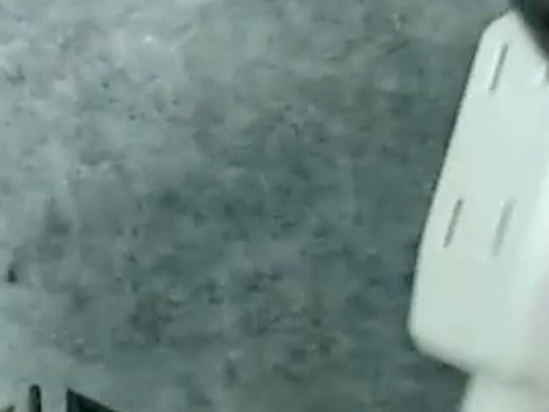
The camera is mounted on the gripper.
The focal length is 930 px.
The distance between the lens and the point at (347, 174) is 0.130 meters.
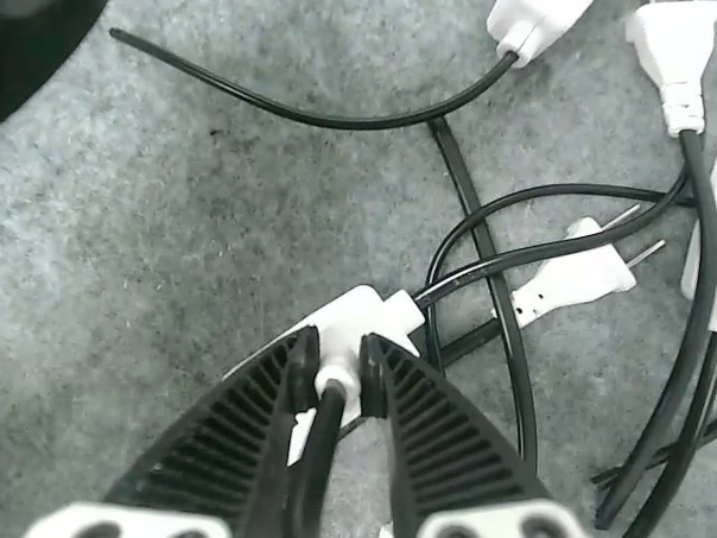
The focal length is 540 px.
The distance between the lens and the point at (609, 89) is 0.153 meters.
